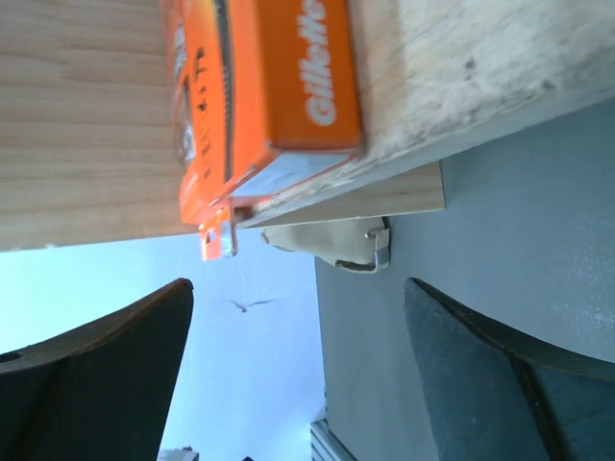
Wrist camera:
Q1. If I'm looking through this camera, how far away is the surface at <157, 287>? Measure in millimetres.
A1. 634 mm

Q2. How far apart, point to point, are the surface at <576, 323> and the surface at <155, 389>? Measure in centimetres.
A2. 27.2 cm

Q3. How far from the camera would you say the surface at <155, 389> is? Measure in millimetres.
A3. 111 mm

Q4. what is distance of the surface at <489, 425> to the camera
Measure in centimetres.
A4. 8.2 cm

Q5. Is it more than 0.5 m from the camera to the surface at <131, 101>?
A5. nope

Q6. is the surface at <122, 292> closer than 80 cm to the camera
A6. yep

